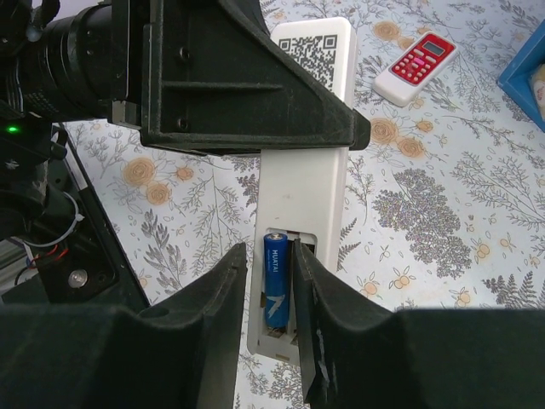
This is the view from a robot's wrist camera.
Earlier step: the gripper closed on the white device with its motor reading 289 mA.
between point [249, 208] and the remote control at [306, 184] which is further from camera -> point [249, 208]
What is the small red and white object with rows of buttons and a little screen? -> A remote control
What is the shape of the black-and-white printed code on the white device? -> It is square.
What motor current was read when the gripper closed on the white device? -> The motor current read 289 mA.
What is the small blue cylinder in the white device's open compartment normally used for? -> It is normally used to supply electrical power to a device.
